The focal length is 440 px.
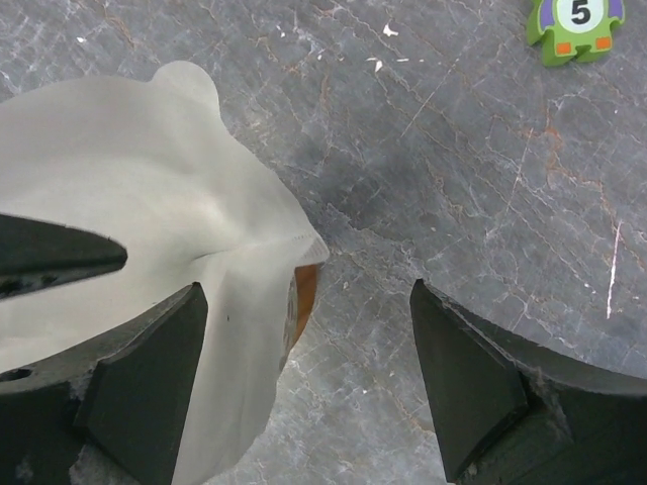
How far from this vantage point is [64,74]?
321 millimetres

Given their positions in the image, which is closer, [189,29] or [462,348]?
[462,348]

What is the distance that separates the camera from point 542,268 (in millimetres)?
312

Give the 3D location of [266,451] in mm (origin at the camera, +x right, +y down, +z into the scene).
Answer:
(-43, 158, 327)

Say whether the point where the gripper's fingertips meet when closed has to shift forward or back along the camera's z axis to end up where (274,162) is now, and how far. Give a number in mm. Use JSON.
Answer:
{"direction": "forward", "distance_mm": 168}

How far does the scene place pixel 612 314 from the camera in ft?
1.022

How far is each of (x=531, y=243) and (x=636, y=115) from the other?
11.2cm

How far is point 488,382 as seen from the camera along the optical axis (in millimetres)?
85

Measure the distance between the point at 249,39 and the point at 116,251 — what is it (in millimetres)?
254

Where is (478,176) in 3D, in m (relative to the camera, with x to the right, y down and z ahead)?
(0.109, -0.047, 0.311)

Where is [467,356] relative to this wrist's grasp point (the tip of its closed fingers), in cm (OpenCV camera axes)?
(3.7, 0.8, -5.3)

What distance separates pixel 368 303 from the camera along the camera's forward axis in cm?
31.8

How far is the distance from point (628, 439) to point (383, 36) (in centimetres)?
30.8

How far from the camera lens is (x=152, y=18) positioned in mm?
316

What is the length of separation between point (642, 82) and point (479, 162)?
0.121 m

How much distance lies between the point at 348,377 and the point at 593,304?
0.182 metres

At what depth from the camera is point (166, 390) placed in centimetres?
10.7

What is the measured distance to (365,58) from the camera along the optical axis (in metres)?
0.311

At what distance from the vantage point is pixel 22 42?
0.321 meters

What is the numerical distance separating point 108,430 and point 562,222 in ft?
1.033

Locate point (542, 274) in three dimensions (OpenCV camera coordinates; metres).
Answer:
(0.155, 0.023, 0.312)

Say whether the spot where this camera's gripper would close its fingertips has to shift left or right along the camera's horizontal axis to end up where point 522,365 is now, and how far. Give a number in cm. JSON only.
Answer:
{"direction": "right", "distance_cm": 4.2}

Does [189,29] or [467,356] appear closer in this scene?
[467,356]

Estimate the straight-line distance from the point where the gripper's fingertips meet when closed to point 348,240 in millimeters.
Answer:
170
